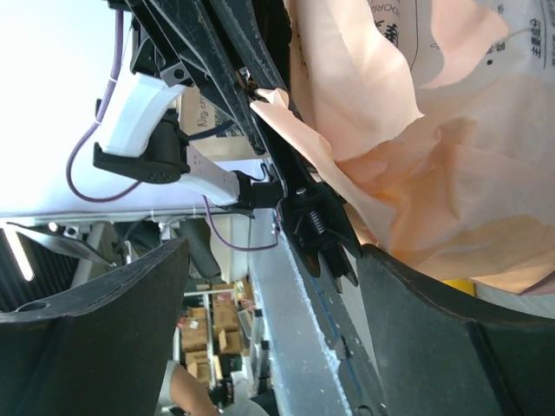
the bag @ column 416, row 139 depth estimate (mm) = 139
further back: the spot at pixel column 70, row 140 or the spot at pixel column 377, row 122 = spot at pixel column 70, row 140
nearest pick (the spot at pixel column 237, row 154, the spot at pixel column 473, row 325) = spot at pixel column 473, row 325
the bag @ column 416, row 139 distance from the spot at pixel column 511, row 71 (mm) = 42
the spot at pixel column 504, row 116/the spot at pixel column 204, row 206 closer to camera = spot at pixel column 504, row 116
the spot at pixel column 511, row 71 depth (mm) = 129
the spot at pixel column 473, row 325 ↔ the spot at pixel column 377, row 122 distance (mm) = 74
